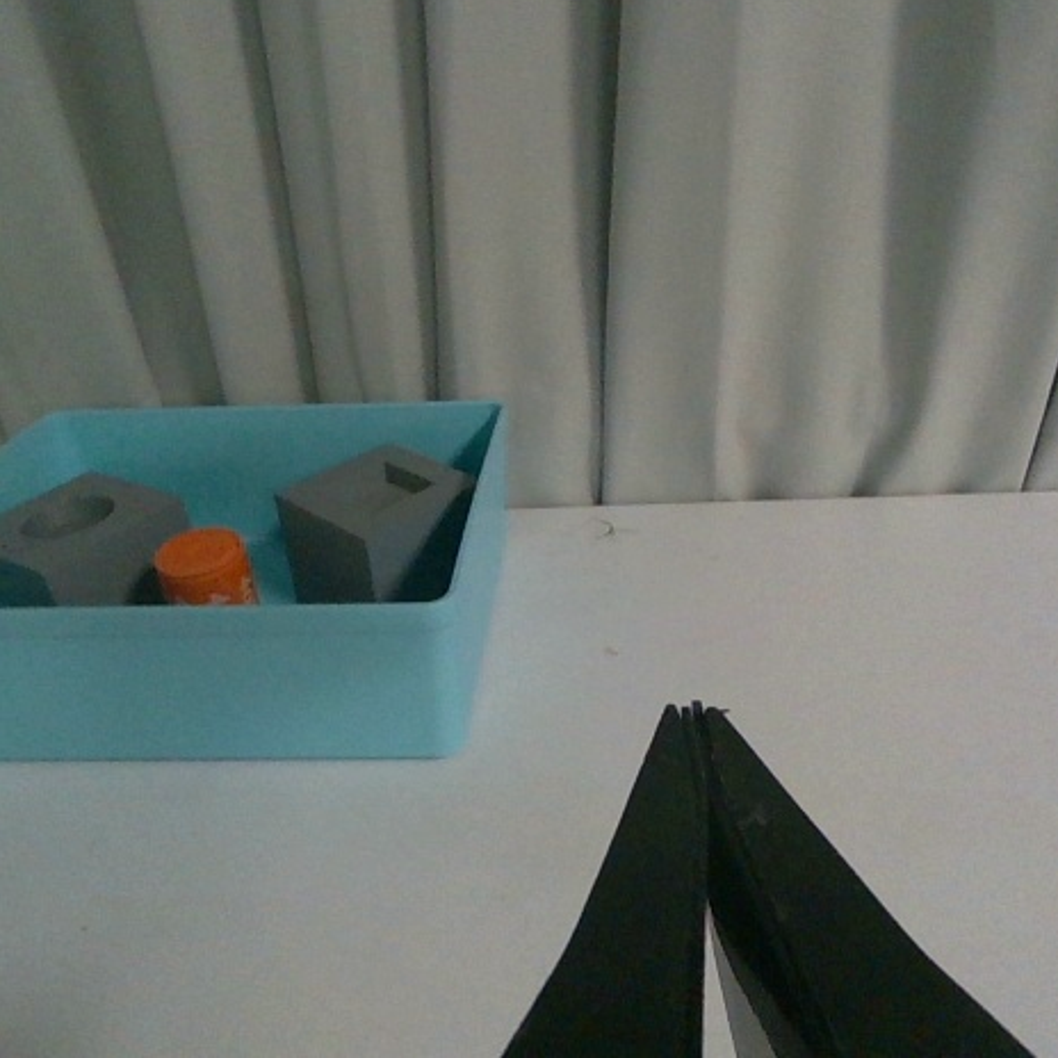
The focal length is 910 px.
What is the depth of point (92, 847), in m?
0.427
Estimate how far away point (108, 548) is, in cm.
50.5
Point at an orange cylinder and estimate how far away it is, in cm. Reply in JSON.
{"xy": [204, 566], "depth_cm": 47.9}
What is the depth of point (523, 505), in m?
0.699
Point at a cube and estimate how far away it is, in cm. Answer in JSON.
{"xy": [76, 546], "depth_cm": 49.9}
